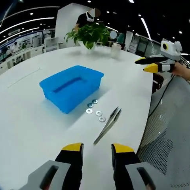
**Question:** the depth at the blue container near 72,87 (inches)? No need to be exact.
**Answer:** It's 11 in away.

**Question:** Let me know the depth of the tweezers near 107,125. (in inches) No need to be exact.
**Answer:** That's 7 in.

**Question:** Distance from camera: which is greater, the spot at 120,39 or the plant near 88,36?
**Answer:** the spot at 120,39

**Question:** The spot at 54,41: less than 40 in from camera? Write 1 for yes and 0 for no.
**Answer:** 0

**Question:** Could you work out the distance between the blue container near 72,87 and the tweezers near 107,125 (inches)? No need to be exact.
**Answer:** Straight line: 7 in.

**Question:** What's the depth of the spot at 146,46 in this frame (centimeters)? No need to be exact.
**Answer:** It's 373 cm away.

